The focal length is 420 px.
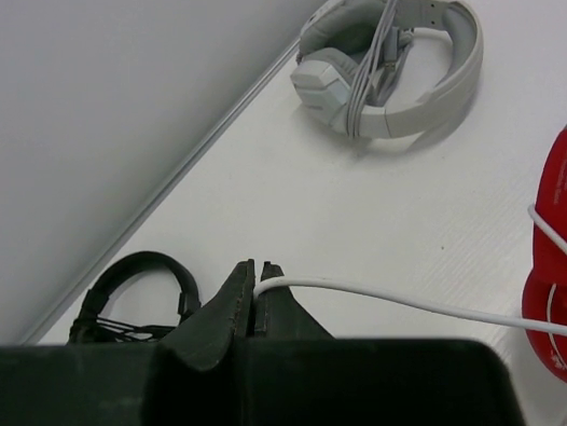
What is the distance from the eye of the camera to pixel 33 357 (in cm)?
3.4

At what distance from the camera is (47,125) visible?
50.4 cm

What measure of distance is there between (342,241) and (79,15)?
0.382 meters

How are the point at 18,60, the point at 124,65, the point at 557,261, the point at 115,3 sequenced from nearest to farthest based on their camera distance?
the point at 557,261 → the point at 18,60 → the point at 115,3 → the point at 124,65

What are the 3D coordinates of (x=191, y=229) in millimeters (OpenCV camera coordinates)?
(-122, 22, 556)

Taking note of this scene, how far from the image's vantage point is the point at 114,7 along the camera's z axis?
1.589ft

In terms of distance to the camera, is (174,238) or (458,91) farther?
(174,238)

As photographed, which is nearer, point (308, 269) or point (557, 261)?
point (557, 261)

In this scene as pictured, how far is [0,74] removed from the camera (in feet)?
1.472

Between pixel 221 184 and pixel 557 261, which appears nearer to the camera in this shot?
pixel 557 261

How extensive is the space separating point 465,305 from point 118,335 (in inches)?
14.62

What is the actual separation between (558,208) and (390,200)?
0.278 meters

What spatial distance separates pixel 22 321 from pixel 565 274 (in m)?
0.690

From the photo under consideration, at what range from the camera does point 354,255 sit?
442 millimetres

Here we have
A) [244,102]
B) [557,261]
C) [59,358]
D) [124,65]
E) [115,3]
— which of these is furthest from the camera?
[244,102]

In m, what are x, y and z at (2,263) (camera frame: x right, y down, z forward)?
(-0.376, 0.068, 0.556)

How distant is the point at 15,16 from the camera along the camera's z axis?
43.2 centimetres

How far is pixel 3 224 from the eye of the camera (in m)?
0.531

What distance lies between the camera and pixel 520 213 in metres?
0.387

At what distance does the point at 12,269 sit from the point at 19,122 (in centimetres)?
21.1

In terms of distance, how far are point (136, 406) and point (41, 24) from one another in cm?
52.9

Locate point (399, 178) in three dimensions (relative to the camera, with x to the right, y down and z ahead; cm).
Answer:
(12.5, -3.7, 45.6)

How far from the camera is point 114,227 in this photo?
2.084 ft
